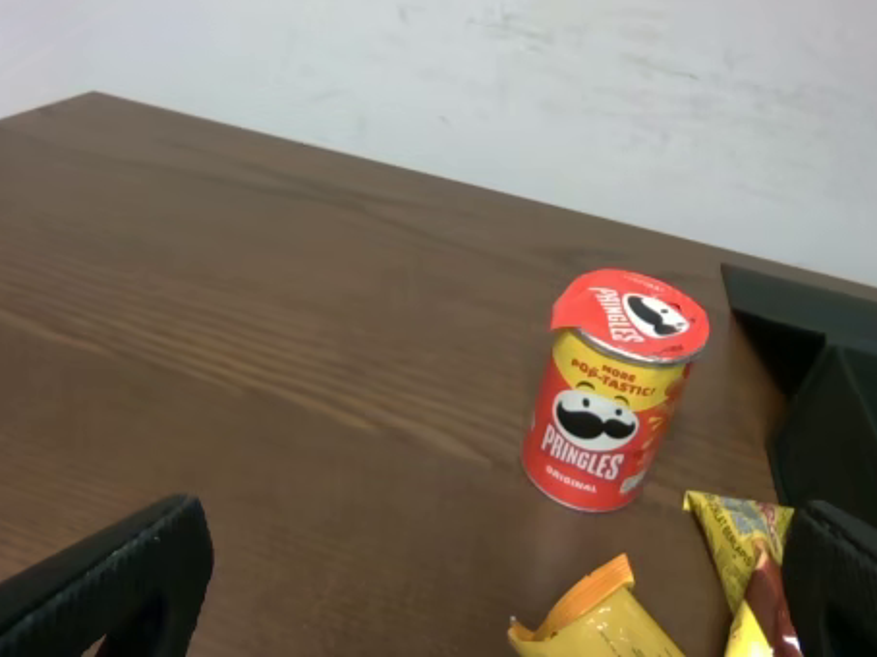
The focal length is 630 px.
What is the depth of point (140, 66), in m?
0.666
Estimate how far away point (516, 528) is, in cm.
29.8
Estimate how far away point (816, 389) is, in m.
0.333
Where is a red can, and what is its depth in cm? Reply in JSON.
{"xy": [621, 397], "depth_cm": 26.9}
